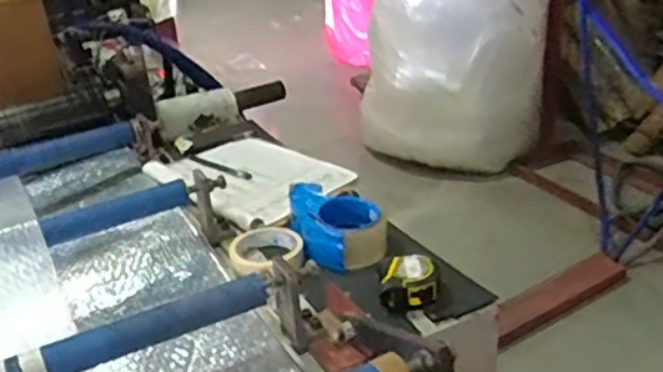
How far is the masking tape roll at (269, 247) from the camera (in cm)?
94.0
